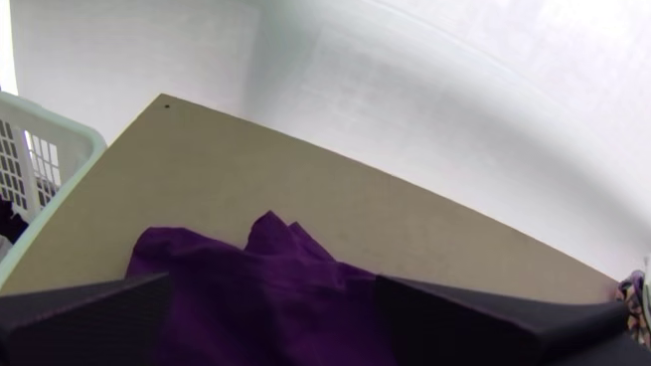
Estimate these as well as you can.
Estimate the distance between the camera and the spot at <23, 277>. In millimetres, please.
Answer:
200 mm.
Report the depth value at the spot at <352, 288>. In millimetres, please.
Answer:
265 mm.
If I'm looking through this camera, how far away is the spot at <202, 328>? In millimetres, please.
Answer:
216 mm.
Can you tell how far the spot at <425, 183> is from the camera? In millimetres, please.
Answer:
573 mm.
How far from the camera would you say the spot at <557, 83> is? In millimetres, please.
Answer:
416 mm.
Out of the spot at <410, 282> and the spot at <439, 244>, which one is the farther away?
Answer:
The spot at <439, 244>.
